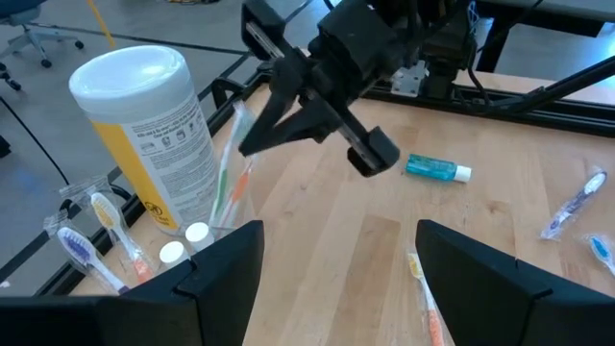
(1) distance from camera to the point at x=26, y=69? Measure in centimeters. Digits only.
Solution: 268.4
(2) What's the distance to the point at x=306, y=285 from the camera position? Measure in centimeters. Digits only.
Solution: 35.8
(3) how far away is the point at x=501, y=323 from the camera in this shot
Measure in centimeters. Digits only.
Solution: 6.6
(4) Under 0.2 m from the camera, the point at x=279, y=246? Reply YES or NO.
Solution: NO
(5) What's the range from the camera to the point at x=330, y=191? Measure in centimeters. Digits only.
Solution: 45.6
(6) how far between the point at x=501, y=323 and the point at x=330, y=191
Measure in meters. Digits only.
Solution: 0.390
